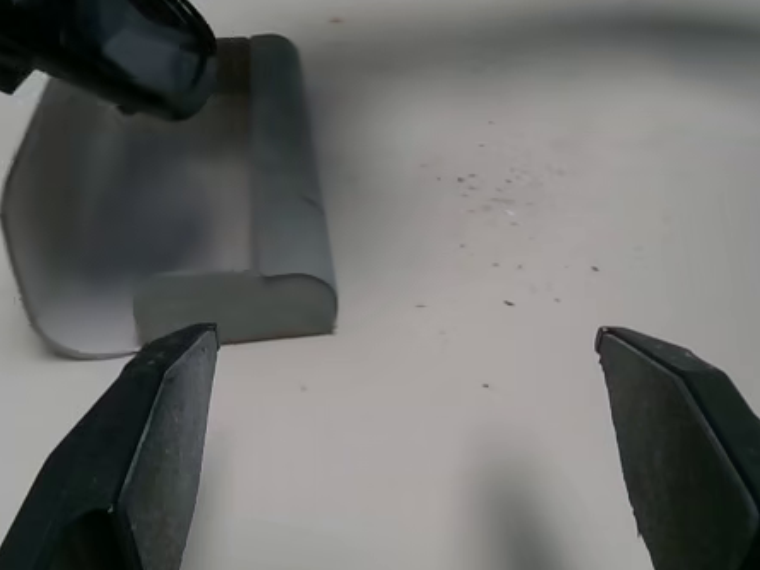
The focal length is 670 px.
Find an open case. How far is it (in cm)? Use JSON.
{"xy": [164, 226], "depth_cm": 23.0}
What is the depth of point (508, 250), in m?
0.218
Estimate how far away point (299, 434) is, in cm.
17.0
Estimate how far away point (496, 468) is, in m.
0.161
